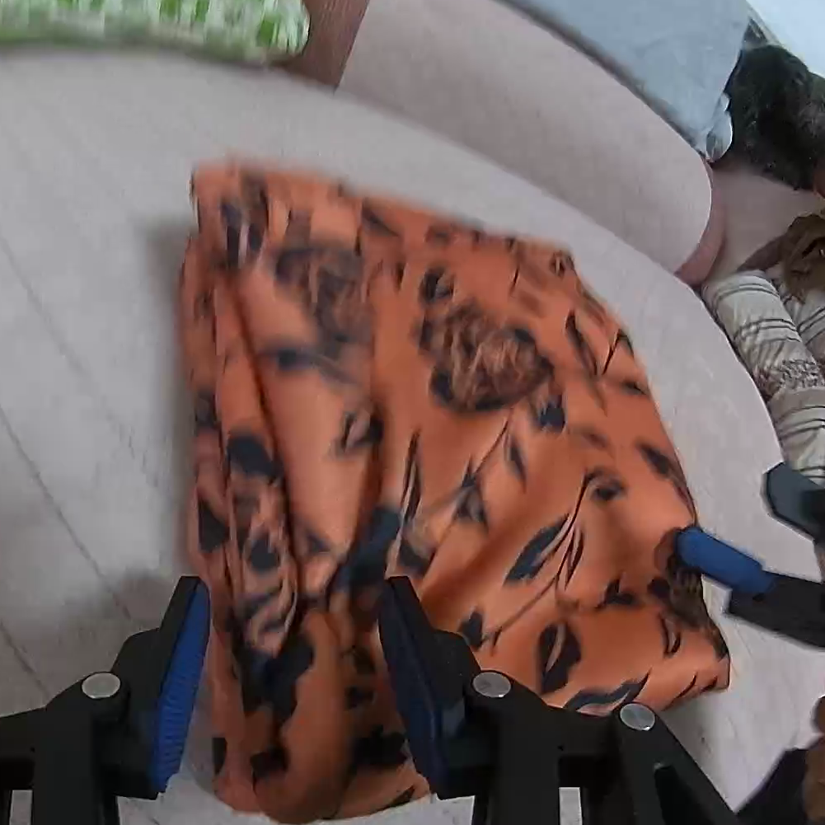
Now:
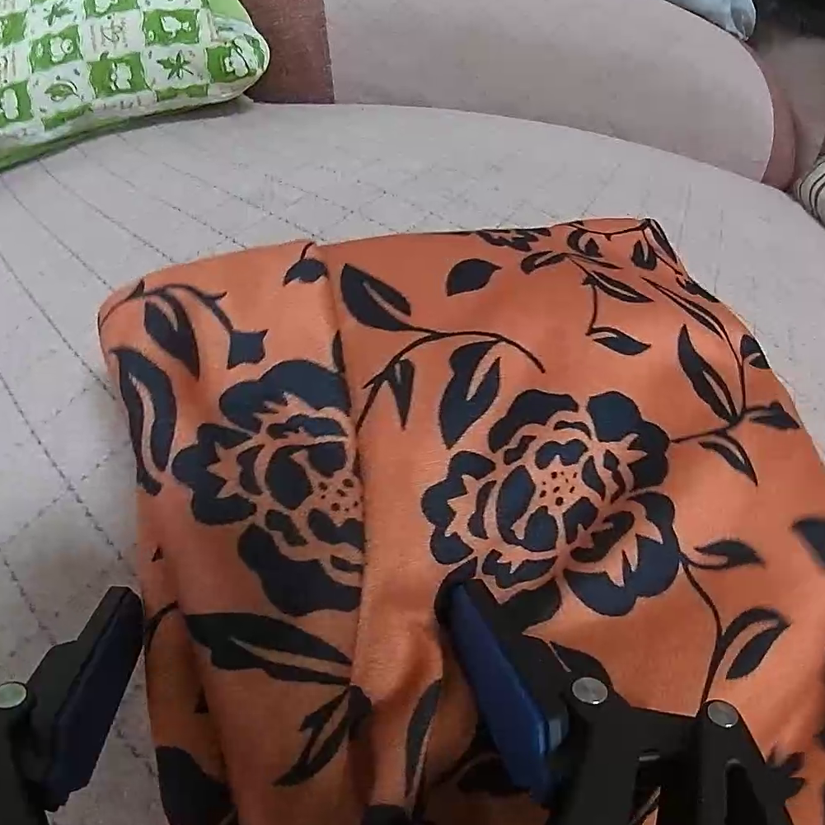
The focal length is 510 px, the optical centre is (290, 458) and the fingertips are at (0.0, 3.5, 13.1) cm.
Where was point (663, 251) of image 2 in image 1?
[570, 271]
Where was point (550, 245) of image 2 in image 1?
[493, 242]
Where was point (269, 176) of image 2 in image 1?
[282, 132]
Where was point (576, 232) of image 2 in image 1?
[512, 242]
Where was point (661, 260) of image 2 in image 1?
[567, 274]
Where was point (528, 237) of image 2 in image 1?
[480, 233]
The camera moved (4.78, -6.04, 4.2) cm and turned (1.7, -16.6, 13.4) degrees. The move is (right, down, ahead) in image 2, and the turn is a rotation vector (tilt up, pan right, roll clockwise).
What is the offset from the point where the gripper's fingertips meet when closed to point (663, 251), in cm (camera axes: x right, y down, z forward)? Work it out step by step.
In image 1: (570, 271)
Lens distortion: too large to triangulate
Depth by eye ≈ 15.1 cm
Right of the camera ≈ 15.0 cm
Down from the camera ≈ -8.3 cm
Offset = (right, down, depth) - fingertips = (15.0, -8.3, 15.1) - (0.0, 3.5, 13.1) = (15.0, -11.8, 2.0) cm
Between the fingers? no
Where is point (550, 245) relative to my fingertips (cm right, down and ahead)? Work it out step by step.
In image 1: (493, 242)
Lens distortion: too large to triangulate
Depth by eye ≈ 14.2 cm
Right of the camera ≈ 8.6 cm
Down from the camera ≈ -7.1 cm
Offset = (right, down, depth) - fingertips = (8.6, -7.1, 14.2) - (0.0, 3.5, 13.1) = (8.6, -10.6, 1.1) cm
Between the fingers? no
